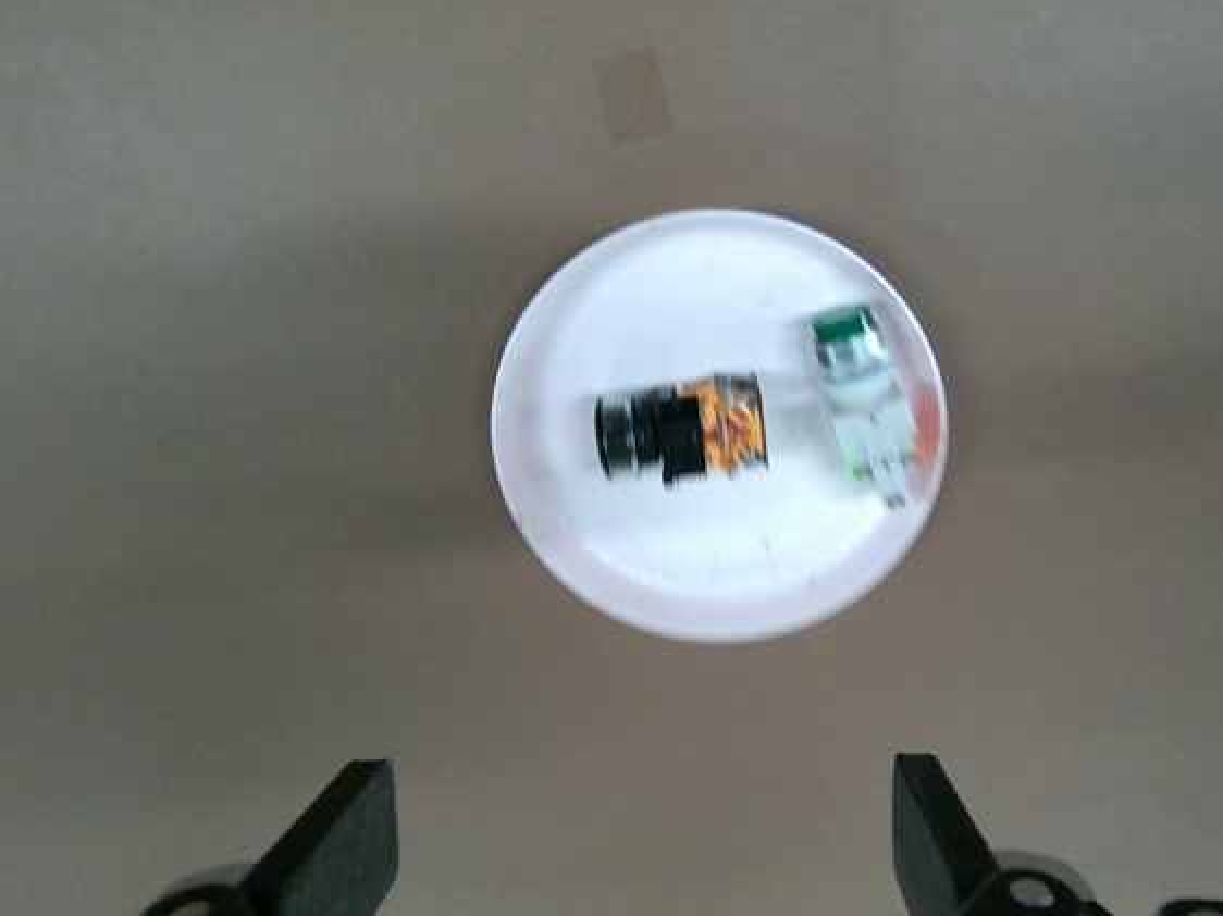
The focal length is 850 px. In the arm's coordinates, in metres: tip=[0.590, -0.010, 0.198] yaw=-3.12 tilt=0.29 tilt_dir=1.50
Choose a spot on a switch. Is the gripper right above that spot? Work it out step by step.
Switch: at (682, 429)
Where the gripper would land: (687, 443)
Offset right in the image ≈ -0.002 m
Offset up in the image ≈ 0.005 m
Image right, in the arm's axes = (cos(yaw), sin(yaw)) = (cos(-3.12), sin(-3.12)) = (-1.000, -0.022)
Image up, in the arm's axes = (-sin(yaw), cos(yaw)) = (0.022, -1.000)
Move = offset right × image right + offset up × image up = -0.002 × (-1.000, -0.022) + 0.005 × (0.022, -1.000) = (0.002, -0.005) m
New position = tip + move = (0.590, -0.010) + (0.002, -0.005) = (0.592, -0.015) m
Length of the move = √(0.002² + (-0.005)²) = 0.005 m
Lined up (within 0.02 m)? 0.005 < 0.02, so yes
